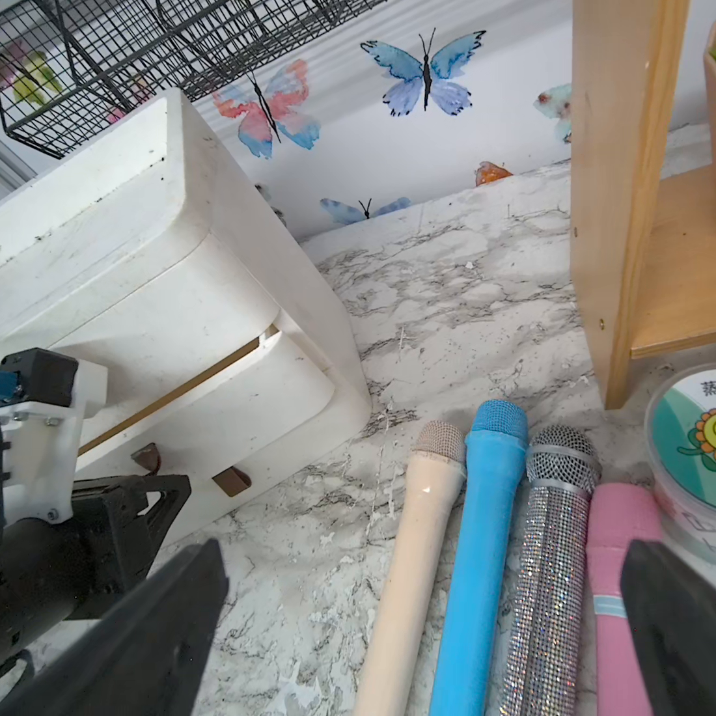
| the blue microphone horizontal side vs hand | right |
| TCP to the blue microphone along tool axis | 20 centimeters |
